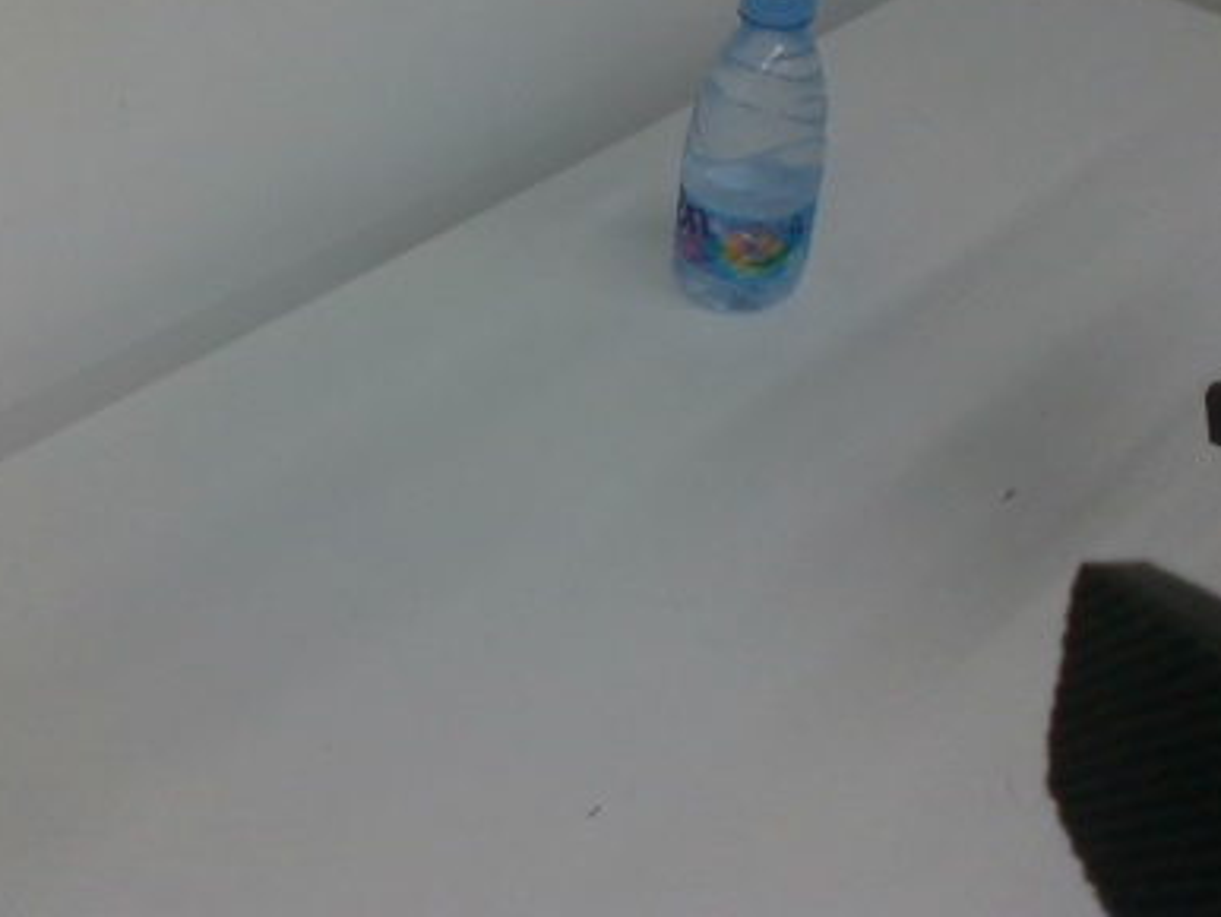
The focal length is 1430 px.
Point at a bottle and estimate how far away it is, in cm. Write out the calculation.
Pixel: (751, 143)
Opposite edges: (683, 128), (827, 149)
Span in the image = √((827 - 683)² + (149 - 128)²) = 146 px
Physical span ≈ 6.7 cm
Distance from the camera = focal length · physical span / span in the image = 1430 · 6.7 / 146 = 65.6 cm
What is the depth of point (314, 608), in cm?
58.9
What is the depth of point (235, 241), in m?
0.752
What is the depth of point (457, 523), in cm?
61.6
